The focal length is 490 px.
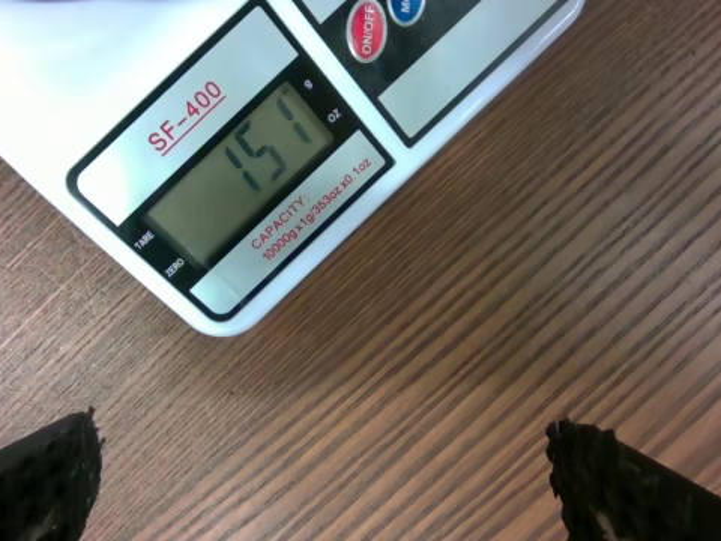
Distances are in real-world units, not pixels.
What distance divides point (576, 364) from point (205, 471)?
0.14 metres

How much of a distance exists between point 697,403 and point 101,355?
8.59 inches

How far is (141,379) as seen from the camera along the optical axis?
15.2 cm

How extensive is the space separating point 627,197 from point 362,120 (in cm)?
10.1

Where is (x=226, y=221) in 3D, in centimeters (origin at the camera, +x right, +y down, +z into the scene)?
(-3.6, -1.3, 13.0)

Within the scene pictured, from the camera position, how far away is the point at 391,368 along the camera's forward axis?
0.17m

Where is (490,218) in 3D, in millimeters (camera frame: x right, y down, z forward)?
(43, -17, 164)

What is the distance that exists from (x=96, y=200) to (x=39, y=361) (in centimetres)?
6.1

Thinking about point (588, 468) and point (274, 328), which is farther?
point (274, 328)

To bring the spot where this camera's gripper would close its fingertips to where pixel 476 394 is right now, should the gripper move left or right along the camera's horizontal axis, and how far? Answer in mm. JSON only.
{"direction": "right", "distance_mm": 46}

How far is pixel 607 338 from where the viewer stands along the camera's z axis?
0.18 meters

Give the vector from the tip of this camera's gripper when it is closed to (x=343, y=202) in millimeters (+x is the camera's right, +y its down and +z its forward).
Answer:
(0, -53, 42)

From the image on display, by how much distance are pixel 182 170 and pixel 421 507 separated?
0.468 feet

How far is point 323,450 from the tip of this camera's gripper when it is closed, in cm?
7.8

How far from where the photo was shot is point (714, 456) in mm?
200

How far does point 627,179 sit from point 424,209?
0.240ft

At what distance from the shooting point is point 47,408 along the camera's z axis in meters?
0.15

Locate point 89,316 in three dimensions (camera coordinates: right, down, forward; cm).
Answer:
(-8.3, 1.4, 14.5)

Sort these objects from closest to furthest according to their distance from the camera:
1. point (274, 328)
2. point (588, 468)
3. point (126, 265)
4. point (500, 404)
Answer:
1. point (588, 468)
2. point (126, 265)
3. point (274, 328)
4. point (500, 404)

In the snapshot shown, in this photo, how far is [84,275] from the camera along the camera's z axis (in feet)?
0.47

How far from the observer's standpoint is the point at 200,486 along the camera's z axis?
0.530 feet

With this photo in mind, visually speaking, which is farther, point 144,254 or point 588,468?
point 144,254

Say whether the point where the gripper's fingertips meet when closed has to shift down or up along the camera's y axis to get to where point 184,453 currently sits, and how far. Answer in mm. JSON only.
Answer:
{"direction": "down", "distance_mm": 27}

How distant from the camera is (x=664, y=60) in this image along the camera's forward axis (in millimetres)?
166

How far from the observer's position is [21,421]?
0.481 ft

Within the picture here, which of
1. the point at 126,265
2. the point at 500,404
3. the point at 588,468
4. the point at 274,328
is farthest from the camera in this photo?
the point at 500,404

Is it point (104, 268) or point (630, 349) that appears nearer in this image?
point (104, 268)
